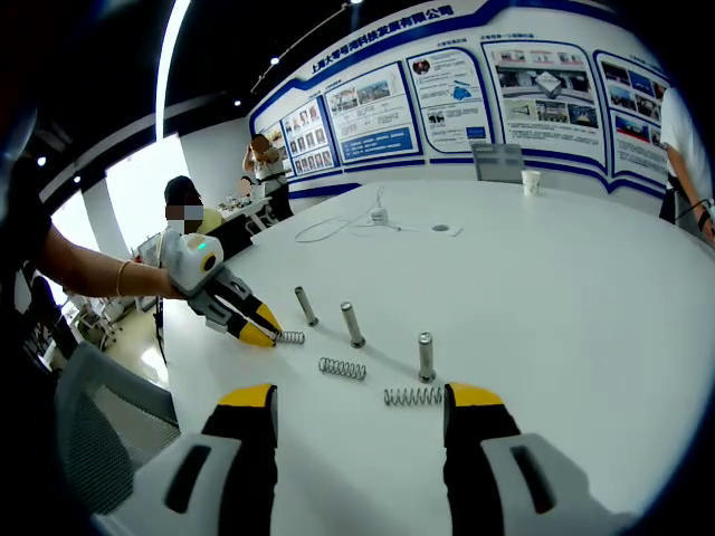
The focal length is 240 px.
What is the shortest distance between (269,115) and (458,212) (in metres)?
4.18

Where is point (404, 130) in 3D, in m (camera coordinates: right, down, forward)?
(0.441, -1.503, 2.046)

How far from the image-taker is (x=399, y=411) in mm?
181

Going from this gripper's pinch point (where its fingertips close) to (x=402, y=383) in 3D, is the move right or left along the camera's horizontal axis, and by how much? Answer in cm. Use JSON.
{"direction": "right", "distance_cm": 3.5}

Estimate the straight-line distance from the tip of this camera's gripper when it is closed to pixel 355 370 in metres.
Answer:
0.10

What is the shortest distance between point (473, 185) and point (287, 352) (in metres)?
0.89

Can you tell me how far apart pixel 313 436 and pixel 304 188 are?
3.98 m

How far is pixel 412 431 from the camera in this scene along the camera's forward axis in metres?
0.16

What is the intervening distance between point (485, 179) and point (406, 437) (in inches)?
71.33

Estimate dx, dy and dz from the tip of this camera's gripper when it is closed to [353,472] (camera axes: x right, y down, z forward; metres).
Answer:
(-0.011, 0.093, 0.012)

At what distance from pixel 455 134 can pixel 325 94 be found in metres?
1.78

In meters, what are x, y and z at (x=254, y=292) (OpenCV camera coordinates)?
(-0.219, 0.031, 0.442)

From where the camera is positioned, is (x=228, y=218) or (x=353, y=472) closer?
(x=353, y=472)

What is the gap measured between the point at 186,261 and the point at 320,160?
3.35 m

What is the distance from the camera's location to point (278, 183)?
231.6 cm

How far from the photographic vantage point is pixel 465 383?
0.616 feet

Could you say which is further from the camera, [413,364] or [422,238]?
[422,238]

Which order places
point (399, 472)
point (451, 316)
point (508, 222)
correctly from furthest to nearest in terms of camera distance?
point (508, 222), point (451, 316), point (399, 472)

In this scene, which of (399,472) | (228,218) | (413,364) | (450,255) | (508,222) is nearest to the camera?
(399,472)

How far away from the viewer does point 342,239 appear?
1.884ft

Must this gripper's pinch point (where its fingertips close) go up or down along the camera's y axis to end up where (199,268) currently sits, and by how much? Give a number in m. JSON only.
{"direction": "up", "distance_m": 0.071}

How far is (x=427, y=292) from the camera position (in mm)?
322

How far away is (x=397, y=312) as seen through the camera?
0.30 metres

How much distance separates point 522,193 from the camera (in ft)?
2.12

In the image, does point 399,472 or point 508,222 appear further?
point 508,222

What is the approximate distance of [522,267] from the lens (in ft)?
1.02

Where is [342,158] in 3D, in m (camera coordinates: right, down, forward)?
(-0.257, -1.559, 2.805)
